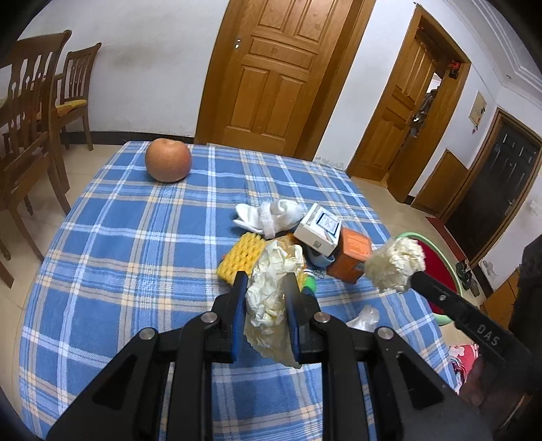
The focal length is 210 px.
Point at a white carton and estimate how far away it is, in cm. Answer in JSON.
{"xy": [318, 229], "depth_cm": 23.6}
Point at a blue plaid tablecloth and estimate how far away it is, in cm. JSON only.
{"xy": [102, 244], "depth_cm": 18.3}
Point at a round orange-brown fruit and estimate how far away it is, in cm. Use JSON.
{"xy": [168, 160], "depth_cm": 26.4}
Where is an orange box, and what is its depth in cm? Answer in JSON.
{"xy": [352, 260], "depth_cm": 22.4}
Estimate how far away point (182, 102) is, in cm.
123.5
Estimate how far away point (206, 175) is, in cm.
33.4
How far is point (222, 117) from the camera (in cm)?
157.4
